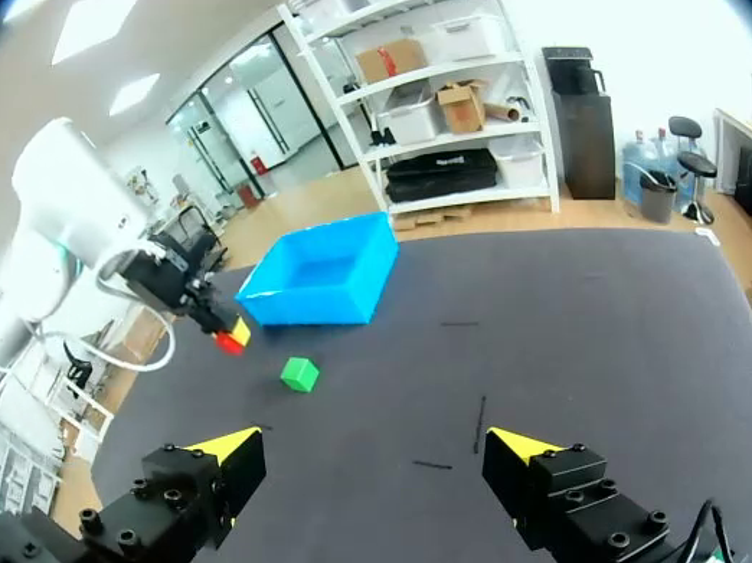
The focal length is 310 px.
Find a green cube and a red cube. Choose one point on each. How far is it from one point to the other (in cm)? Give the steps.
Green cube: pixel (298, 373), depth ≈ 35.1 cm
Red cube: pixel (232, 340), depth ≈ 37.0 cm
Difference across the image ≈ 10.7 cm
Depth difference = 37.0 - 35.1 = 1.9 cm
Straight-line distance = √(difference across the image² + depth difference²) = √(10.7² + 1.9²) = 10.9 cm
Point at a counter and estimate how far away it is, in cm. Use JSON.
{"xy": [543, 352], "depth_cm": 28.0}
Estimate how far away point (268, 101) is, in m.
2.883
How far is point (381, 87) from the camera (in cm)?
124.1
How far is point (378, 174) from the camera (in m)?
1.846
